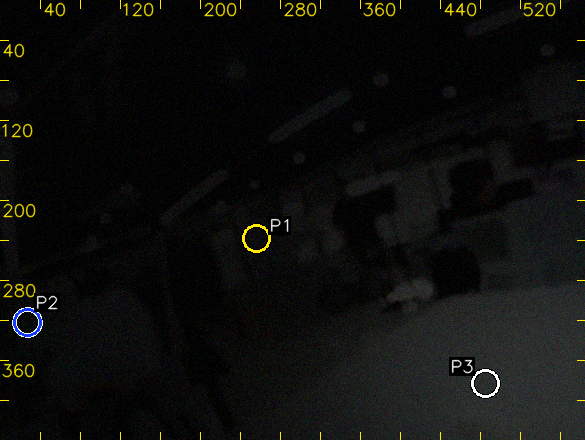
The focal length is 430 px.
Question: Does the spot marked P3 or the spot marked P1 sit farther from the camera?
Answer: The spot marked P1

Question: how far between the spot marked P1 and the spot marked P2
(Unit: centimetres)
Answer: 539cm

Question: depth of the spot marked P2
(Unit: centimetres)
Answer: 22cm

